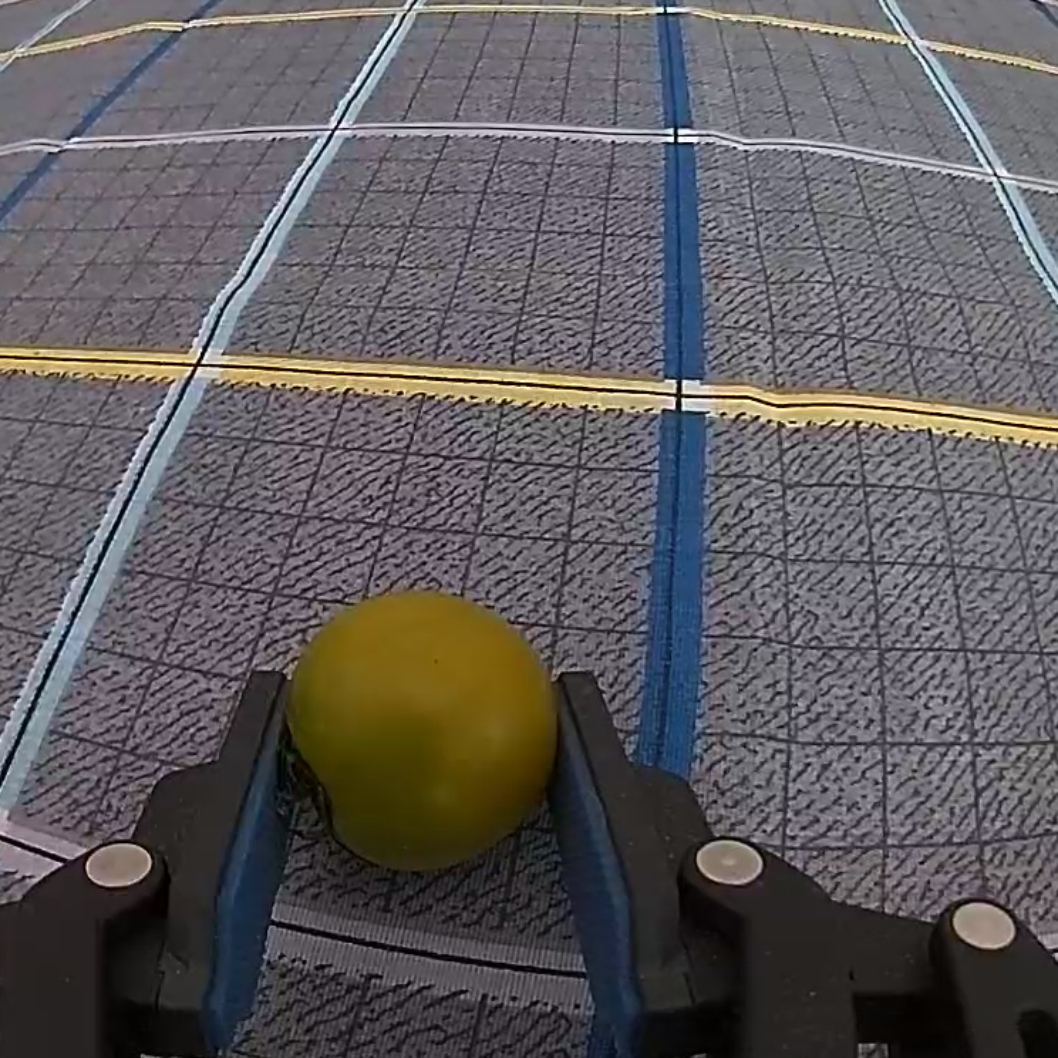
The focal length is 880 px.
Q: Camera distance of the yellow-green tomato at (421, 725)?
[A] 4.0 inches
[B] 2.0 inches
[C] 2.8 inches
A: A
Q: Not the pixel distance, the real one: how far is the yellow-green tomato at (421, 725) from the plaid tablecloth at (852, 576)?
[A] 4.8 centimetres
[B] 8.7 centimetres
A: B
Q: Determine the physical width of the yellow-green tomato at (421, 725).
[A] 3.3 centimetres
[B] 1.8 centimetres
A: A
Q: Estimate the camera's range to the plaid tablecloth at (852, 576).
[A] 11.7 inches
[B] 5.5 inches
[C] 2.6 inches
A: B
